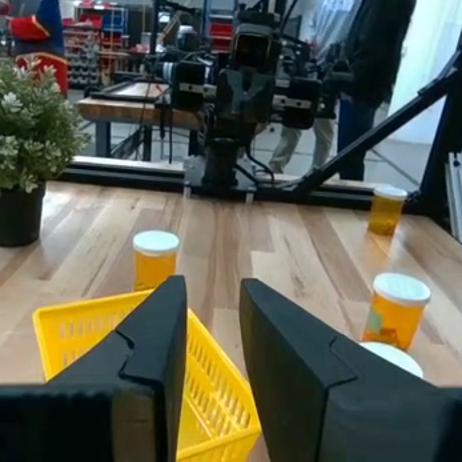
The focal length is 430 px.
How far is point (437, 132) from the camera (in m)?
0.678
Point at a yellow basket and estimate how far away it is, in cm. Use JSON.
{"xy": [219, 424], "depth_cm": 27.9}
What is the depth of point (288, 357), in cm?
7.6
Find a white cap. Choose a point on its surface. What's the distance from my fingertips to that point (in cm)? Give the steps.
Where the fingertips would meet: pixel (218, 301), depth ≈ 11.0 cm
White cap: pixel (156, 242), depth ≈ 41.5 cm
Ahead = object depth − fingertip depth = 41.5 − 11.0 = 30.5 cm
Right of the fingertips ≈ -3.1 cm
Down from the fingertips ≈ -0.3 cm
Straight-line distance = √(ahead² + right² + down²) = √(30.5² + (-3.1)² + (-0.3)²) = 30.7 cm
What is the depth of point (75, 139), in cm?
47.9
